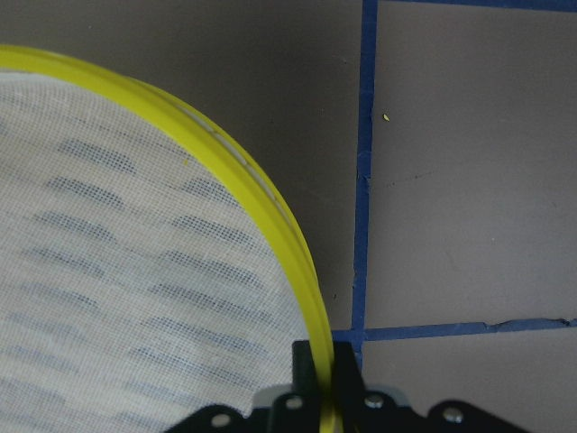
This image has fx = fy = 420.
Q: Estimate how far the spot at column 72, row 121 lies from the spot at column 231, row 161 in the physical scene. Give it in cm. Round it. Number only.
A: 6
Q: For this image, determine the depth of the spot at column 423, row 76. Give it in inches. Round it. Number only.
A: 11
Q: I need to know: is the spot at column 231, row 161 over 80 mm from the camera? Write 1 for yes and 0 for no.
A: 1
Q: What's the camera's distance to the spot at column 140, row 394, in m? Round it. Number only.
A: 0.17
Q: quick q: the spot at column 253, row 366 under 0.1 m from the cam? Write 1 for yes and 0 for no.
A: 0
